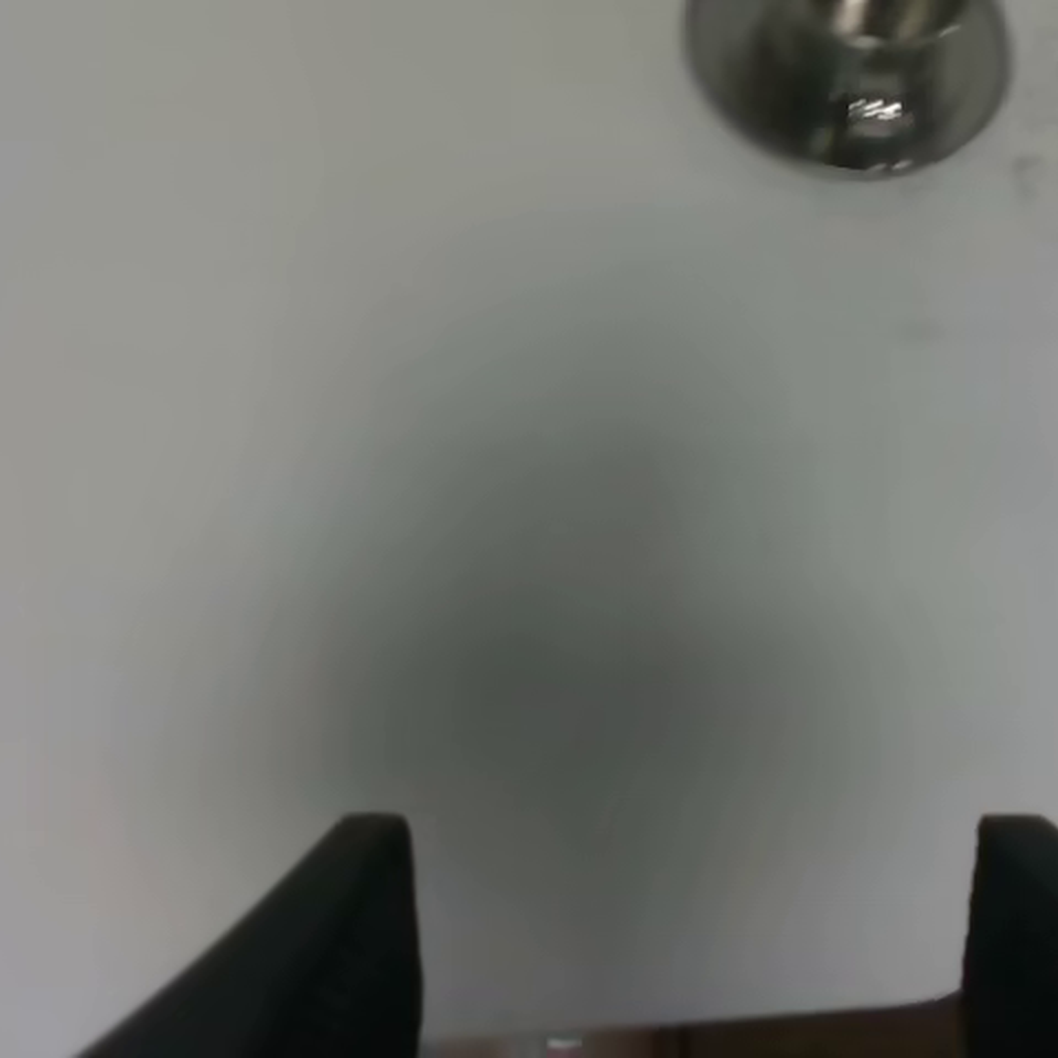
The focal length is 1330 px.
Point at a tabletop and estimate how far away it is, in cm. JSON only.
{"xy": [607, 508], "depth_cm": 36.0}
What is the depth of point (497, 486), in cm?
36.0
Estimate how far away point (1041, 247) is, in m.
0.406
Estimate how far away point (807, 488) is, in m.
0.368
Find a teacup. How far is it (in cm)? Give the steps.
Location: (849, 65)
Endpoints: (699, 89), (1006, 89)
Span in the image = 1006 - 699 = 307 px
Actual span ≈ 9.4 cm
Depth = focal length * actual span / span in the image = 1330 * 9.4 / 307 = 40.7 cm
